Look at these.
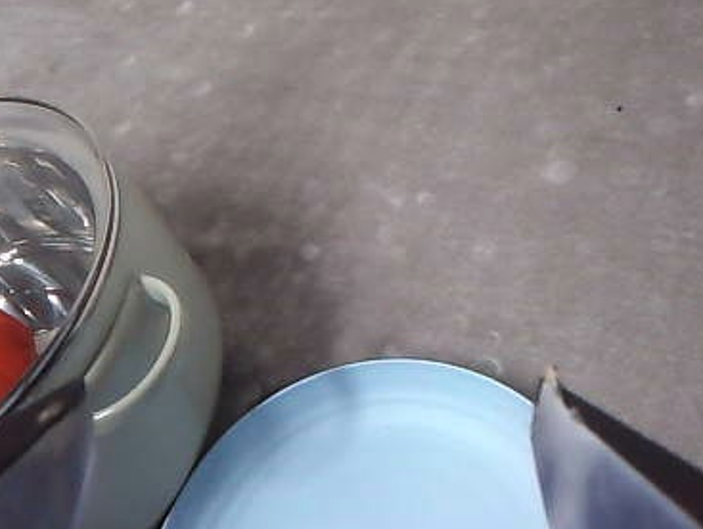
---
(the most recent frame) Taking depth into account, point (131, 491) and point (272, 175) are 23.9 cm apart.
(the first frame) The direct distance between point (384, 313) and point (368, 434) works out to 7.1 cm.
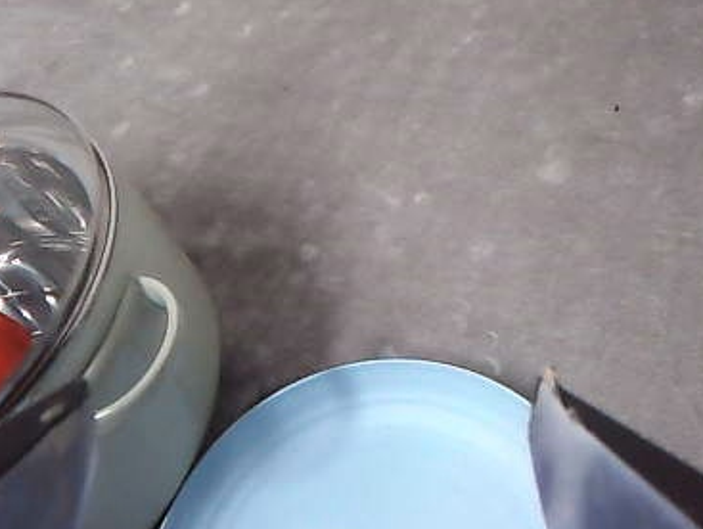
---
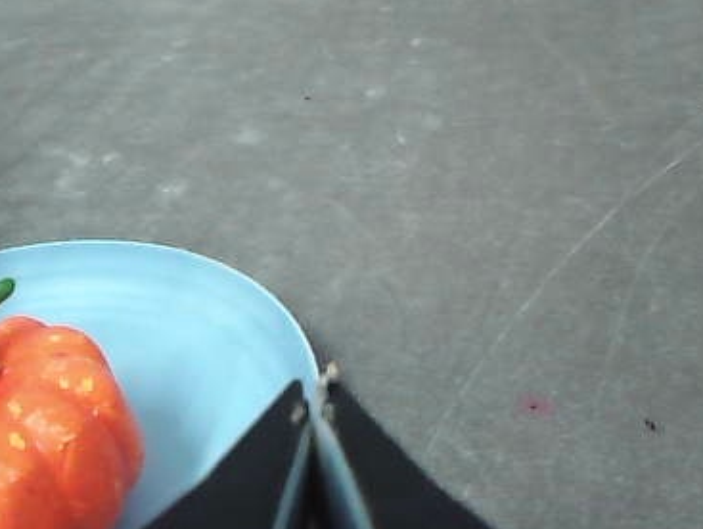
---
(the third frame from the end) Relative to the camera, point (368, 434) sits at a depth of 41.2 cm.
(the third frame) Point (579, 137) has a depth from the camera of 44.8 cm.
